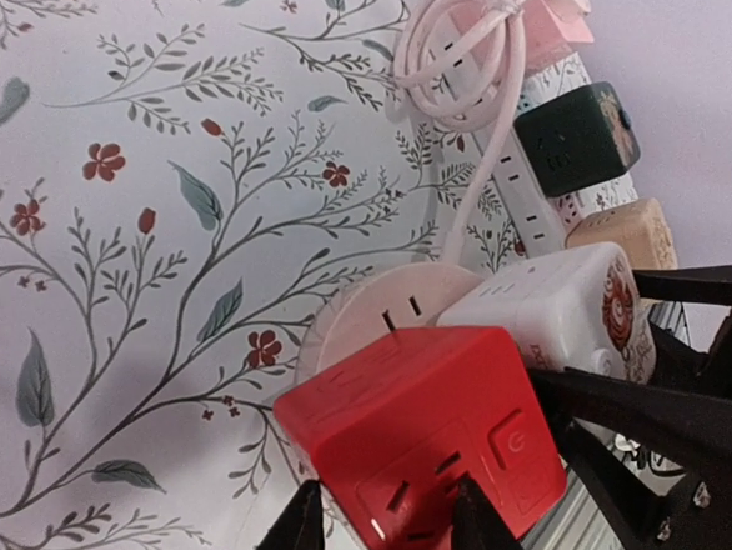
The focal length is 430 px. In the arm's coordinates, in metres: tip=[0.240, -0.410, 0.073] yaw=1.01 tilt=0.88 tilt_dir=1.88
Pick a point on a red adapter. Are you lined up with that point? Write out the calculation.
Red adapter: at (431, 405)
Going straight down, the gripper lands at: (388, 501)
Gap right in the image: about 0.005 m
Gap up in the image: about 0.024 m
Image right, in the arm's axes = (cos(yaw), sin(yaw)) = (cos(1.01), sin(1.01)) = (0.532, 0.847)
Image up, in the arm's axes = (-sin(yaw), cos(yaw)) = (-0.847, 0.532)
Move = gap right * image right + gap up * image up = 0.005 * (0.532, 0.847) + 0.024 * (-0.847, 0.532) = (-0.018, 0.017) m
Target = tip + move = (0.240, -0.410) + (-0.018, 0.017) = (0.222, -0.393) m
Distance to move = sqrt((-0.018)^2 + 0.017^2) = 0.025 m
Lined up (within 0.02 m)? 0.025 >= 0.02, so no
